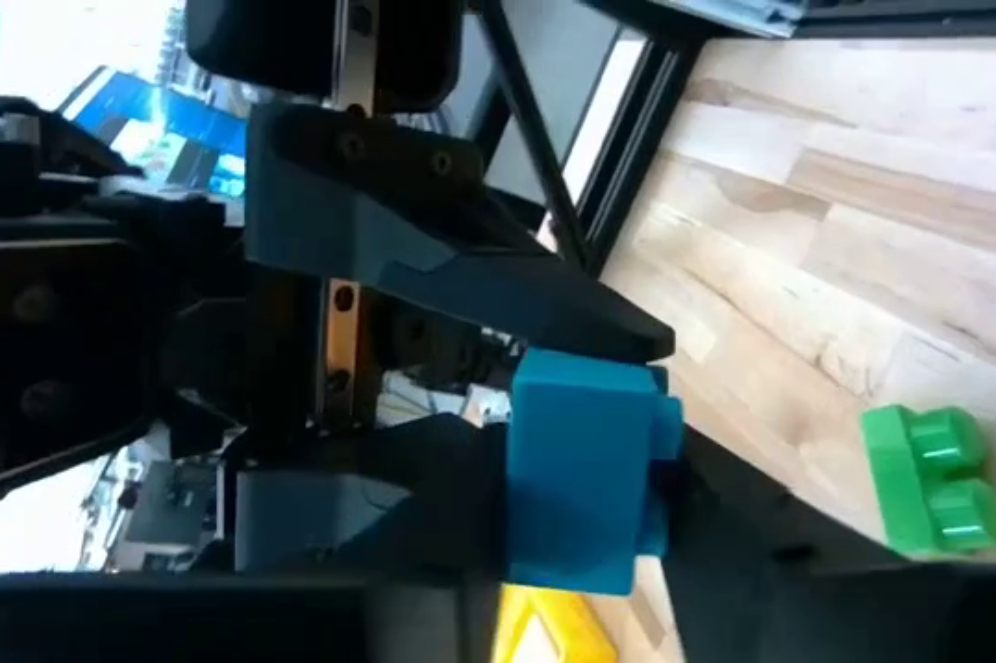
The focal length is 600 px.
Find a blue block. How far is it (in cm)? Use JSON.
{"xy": [597, 417], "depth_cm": 8.0}
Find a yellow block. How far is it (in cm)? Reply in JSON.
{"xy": [532, 604], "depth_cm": 48.4}
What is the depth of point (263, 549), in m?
0.124
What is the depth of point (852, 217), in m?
0.345
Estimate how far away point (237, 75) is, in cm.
12.3
